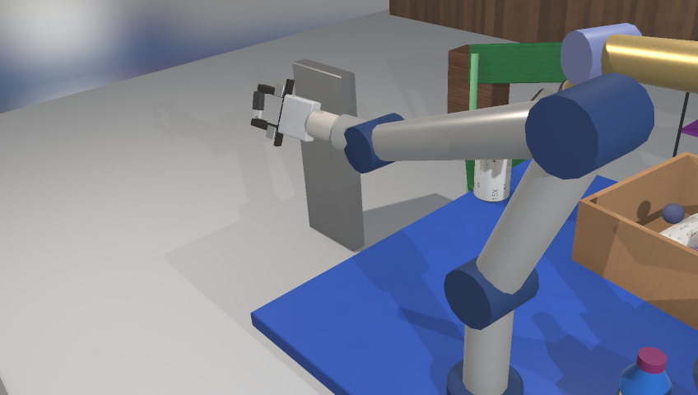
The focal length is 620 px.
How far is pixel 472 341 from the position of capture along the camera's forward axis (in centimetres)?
76.5

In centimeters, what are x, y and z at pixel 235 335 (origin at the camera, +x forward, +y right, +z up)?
(226.3, -41.1, -50.0)

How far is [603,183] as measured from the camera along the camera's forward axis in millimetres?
1337

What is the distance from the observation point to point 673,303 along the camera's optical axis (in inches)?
37.35

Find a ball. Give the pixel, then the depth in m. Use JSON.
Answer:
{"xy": [672, 213], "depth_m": 1.043}

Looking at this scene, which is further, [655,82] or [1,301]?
[1,301]

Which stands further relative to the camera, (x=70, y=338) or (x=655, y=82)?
(x=70, y=338)

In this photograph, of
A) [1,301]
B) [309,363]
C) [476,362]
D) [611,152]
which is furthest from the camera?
[1,301]

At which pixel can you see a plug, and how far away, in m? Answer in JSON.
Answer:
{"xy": [258, 104], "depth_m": 1.087}

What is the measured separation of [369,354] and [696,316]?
486 millimetres

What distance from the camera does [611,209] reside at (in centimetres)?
109.2

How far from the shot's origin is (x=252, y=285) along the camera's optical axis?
2.52 meters

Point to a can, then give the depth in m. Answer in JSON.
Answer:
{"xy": [492, 179], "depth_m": 1.264}

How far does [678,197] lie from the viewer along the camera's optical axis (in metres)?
1.21

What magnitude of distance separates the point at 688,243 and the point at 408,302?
45.5 centimetres

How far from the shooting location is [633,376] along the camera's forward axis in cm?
71.7

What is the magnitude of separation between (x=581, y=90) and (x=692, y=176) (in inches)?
30.87

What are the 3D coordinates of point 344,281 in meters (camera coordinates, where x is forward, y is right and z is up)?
(1.088, -0.008, -0.146)

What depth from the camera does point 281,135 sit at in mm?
1080

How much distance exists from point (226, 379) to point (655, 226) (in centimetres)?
144.2
